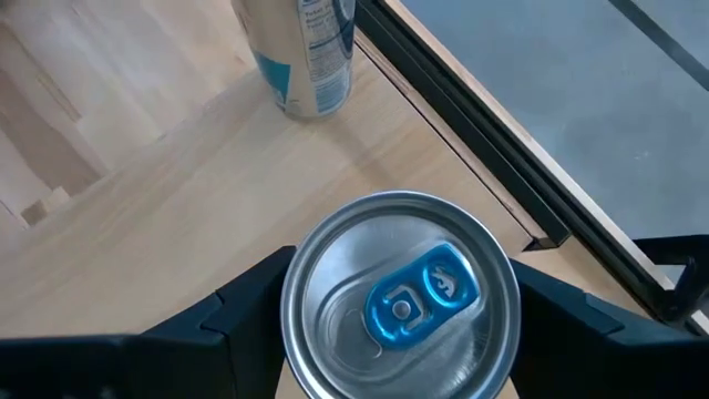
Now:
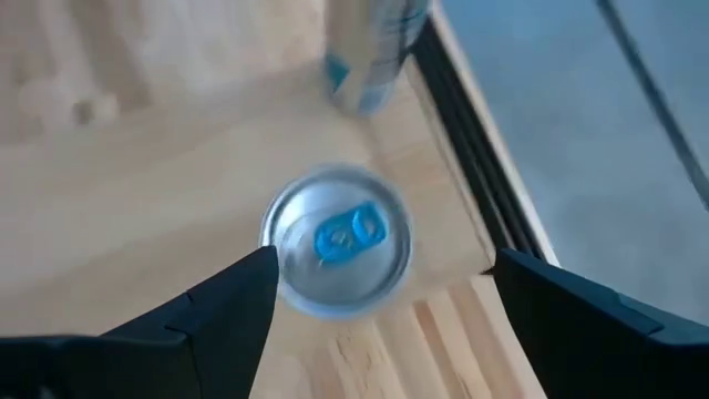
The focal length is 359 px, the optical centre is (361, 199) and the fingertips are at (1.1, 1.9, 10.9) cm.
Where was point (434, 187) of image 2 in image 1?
[438, 167]
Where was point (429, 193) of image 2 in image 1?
[435, 178]
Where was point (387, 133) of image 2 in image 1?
[362, 126]
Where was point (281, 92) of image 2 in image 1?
[230, 119]
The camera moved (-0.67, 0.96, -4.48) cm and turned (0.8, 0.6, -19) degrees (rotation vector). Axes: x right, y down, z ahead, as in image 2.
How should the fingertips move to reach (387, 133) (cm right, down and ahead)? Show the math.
In image 1: (362, 126)
Lens distortion: small
Without the rotation = (362, 126) rotated by (-0.8, -0.6, 19) degrees = (381, 135)
Disparity in x = 381 − 387 = -6 px, too small to triangulate
Depth by eye ≈ 27.4 cm
Right of the camera = (x − centre x) × depth ÷ focal length = (387 − 361) × 27.4 ÷ 359 = 2.0 cm
Down from the camera = (y − centre y) × depth ÷ focal length = (133 − 199) × 27.4 ÷ 359 = -5.0 cm
Offset = (right, down, depth) − fingertips = (2.0, -5.0, 27.4) − (1.1, 1.9, 10.9) = (0.9, -6.9, 16.5) cm
Between the fingers? no
